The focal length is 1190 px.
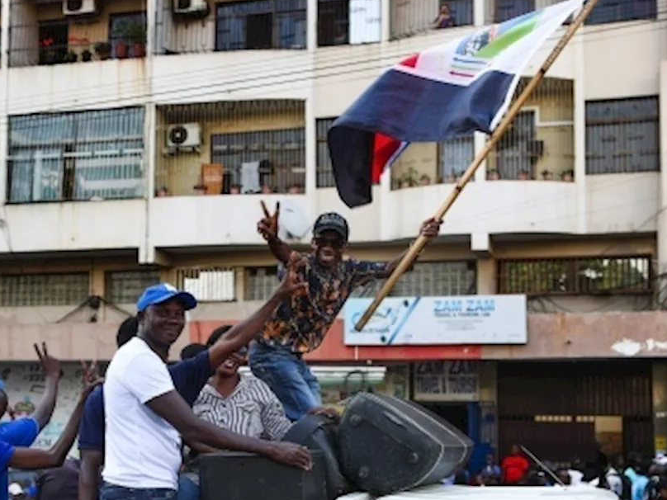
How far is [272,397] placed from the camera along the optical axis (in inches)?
214

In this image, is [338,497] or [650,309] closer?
[338,497]

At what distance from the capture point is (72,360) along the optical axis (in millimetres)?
21479

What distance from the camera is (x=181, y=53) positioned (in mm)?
22188

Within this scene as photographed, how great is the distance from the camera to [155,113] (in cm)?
2172

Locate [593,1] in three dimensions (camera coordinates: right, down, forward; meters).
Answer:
(1.56, -1.50, 7.23)

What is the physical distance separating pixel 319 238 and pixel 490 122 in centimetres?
168

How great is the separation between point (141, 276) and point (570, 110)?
336 inches

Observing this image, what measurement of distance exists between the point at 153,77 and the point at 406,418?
728 inches

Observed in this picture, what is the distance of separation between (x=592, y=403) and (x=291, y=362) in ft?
50.8

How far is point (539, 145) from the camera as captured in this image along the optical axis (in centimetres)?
2013

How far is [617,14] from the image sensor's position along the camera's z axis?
20.0 m

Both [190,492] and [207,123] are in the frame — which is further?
[207,123]

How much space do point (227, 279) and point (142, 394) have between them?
18.0 meters

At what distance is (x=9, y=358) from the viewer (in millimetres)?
21844

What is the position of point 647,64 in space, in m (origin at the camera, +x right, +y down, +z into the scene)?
(5.12, -3.03, 19.65)

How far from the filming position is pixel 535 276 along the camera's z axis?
20361 mm

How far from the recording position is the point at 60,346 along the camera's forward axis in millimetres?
21533

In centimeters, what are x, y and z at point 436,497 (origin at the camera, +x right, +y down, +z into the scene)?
(34, 81, 391)

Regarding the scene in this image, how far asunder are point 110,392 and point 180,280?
18260 millimetres

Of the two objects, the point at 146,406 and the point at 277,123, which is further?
the point at 277,123
